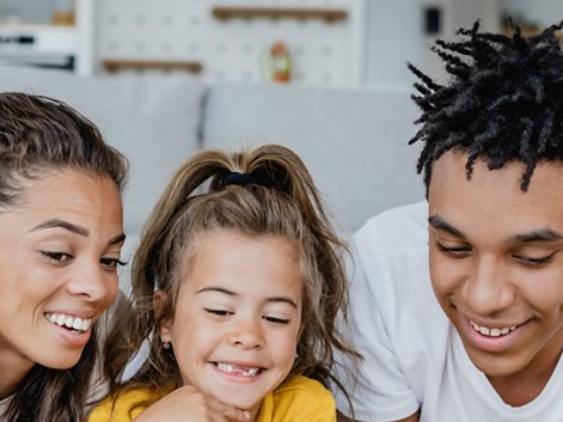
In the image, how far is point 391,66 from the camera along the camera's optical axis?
6.53 m

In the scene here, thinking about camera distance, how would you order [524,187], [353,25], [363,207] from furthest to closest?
1. [353,25]
2. [363,207]
3. [524,187]

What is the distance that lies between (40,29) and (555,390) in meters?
5.08

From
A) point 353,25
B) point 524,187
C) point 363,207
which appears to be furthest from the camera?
point 353,25

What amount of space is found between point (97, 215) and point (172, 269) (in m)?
0.13

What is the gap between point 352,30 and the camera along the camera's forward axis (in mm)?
6205

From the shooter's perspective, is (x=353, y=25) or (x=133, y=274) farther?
(x=353, y=25)

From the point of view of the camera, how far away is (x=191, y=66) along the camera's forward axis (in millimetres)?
6407

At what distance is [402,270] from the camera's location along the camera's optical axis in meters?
1.58

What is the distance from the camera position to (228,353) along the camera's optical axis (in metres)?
1.38

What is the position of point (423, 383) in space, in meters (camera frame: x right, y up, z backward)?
(0.17, -0.20, -1.58)

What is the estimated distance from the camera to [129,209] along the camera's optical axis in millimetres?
2962

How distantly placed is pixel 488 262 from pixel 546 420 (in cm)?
31

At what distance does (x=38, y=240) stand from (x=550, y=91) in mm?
538

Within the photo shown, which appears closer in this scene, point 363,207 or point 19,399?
point 19,399

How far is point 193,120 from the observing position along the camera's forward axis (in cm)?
339

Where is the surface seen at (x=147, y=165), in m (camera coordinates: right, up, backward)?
(-0.32, 0.11, -3.24)

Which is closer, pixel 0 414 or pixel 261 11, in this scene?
pixel 0 414

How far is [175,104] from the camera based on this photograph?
338 cm

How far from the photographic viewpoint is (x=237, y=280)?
4.64 feet

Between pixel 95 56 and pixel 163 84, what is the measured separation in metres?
2.98

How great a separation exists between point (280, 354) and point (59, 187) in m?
0.29

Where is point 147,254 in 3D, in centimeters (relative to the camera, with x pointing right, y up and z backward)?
(-15, -5, -154)
